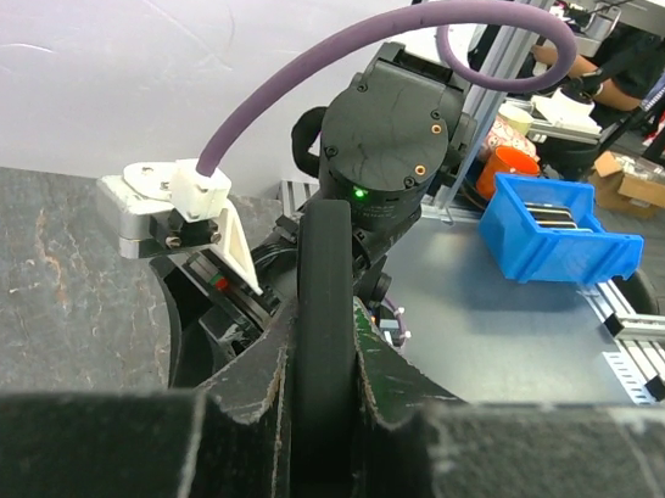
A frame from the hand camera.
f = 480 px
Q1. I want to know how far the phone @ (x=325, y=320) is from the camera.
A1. 102 mm

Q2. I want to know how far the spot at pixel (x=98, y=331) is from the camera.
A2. 526 mm

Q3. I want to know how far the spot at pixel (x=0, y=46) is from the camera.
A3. 620 mm

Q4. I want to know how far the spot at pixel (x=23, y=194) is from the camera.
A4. 652 mm

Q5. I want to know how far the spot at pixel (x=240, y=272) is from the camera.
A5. 225 mm

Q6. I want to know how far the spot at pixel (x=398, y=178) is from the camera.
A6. 207 mm

